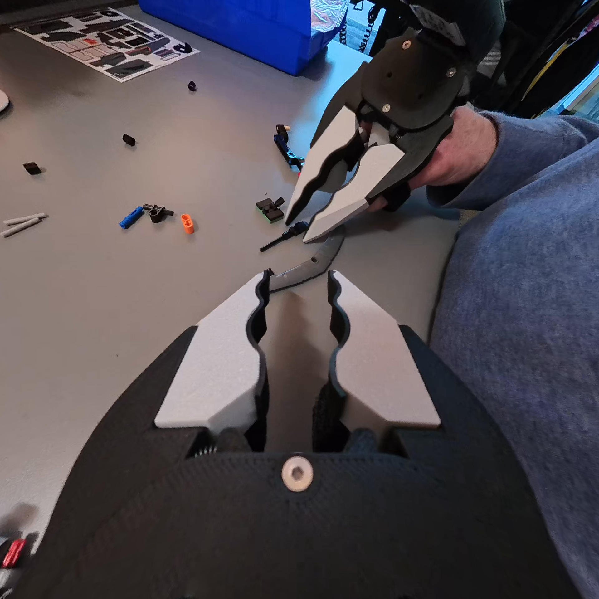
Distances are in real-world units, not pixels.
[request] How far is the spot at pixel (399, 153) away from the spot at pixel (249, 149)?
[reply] About 17.6 centimetres.
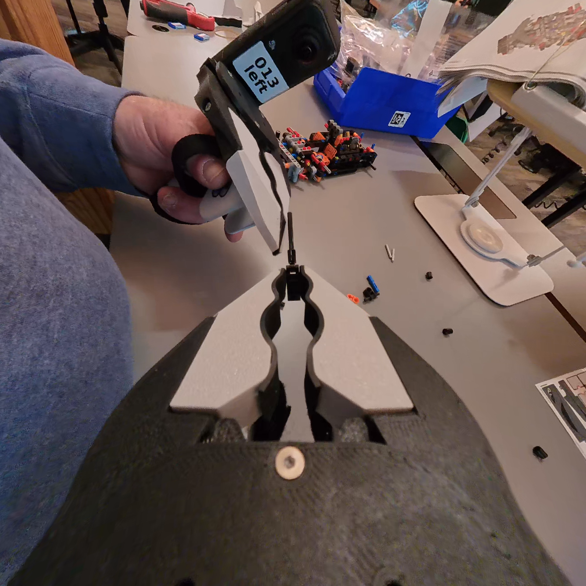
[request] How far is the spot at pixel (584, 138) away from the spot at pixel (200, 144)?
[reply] About 38.5 centimetres.
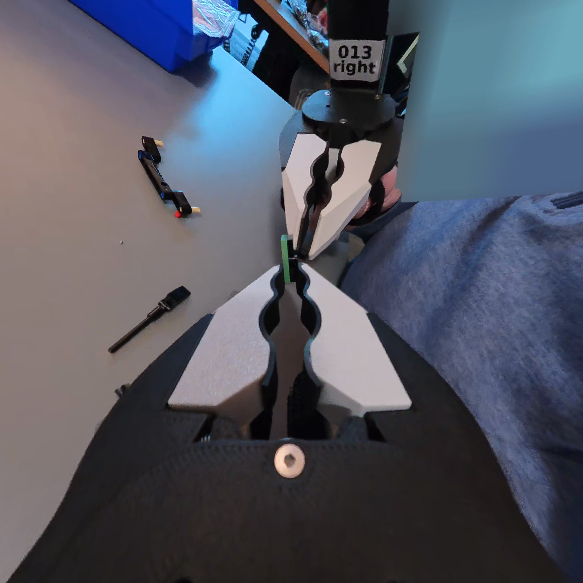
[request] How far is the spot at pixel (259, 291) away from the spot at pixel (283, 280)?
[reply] About 2.6 centimetres.
